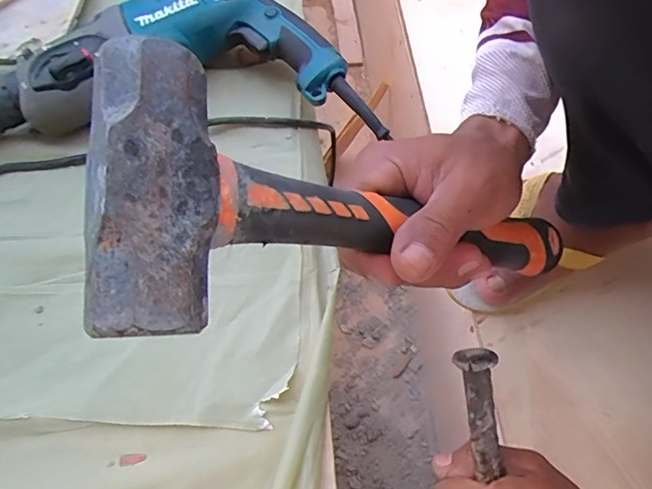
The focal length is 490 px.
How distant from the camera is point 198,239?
162mm

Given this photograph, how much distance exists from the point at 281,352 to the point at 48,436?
19.0 cm

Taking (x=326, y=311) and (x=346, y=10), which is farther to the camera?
(x=346, y=10)

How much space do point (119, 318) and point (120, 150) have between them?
0.052 m

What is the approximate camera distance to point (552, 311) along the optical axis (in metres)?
0.445

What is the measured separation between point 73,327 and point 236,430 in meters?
0.169

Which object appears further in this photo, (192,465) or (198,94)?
(192,465)

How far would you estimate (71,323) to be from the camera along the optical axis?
0.418m

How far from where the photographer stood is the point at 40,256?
0.442 m

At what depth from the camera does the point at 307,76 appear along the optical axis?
490 mm

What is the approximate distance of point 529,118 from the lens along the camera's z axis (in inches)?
11.02

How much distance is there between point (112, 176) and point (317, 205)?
0.272 feet

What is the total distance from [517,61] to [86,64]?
392mm

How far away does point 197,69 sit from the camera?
17.6 centimetres

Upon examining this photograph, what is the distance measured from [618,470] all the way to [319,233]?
1.134 feet

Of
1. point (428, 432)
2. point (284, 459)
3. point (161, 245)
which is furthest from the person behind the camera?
point (428, 432)

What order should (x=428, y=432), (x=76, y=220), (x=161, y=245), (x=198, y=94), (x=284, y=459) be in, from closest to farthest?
1. (x=161, y=245)
2. (x=198, y=94)
3. (x=284, y=459)
4. (x=76, y=220)
5. (x=428, y=432)

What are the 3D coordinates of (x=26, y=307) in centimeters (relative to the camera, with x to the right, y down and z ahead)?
(-26.2, 5.5, 42.5)

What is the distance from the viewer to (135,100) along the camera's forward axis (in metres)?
0.157

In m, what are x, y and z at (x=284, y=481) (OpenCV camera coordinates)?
(-0.030, 0.169, 0.346)

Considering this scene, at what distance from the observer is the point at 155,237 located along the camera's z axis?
153mm

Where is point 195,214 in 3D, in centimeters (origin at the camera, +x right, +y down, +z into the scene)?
(-4.4, -1.0, 16.2)

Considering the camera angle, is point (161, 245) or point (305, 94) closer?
point (161, 245)
